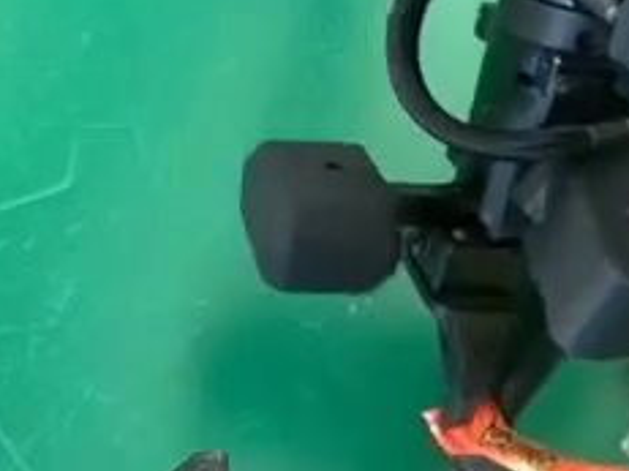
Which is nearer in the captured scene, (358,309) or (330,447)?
(330,447)

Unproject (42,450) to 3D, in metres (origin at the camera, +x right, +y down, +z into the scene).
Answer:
(-0.095, 0.074, 0.295)

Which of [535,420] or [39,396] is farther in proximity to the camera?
[535,420]

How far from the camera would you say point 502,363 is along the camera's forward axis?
1.021 feet

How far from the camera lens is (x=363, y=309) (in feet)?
1.147

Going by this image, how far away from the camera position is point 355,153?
0.952 ft

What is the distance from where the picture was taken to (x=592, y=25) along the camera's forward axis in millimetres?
234

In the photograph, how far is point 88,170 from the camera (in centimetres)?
35.4

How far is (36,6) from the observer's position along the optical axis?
39.0 cm

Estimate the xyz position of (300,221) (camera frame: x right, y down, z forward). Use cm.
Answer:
(-0.4, -0.3, 25.4)

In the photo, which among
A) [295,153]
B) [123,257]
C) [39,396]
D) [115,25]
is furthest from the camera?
[115,25]

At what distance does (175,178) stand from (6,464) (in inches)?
5.22

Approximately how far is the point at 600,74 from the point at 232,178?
0.166 meters

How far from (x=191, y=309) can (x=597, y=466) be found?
16.2cm

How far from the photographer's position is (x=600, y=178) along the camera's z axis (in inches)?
9.29

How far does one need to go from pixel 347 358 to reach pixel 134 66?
0.513ft

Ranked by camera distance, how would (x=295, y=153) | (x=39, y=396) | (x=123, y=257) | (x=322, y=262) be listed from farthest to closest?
(x=123, y=257) > (x=39, y=396) > (x=295, y=153) > (x=322, y=262)

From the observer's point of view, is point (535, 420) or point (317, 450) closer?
point (317, 450)

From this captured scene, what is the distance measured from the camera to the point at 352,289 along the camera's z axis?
0.267m

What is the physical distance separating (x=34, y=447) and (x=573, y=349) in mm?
182

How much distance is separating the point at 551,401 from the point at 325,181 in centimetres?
14.3

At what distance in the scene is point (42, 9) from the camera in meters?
0.390

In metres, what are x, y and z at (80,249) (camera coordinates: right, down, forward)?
(-0.090, 0.006, 0.336)
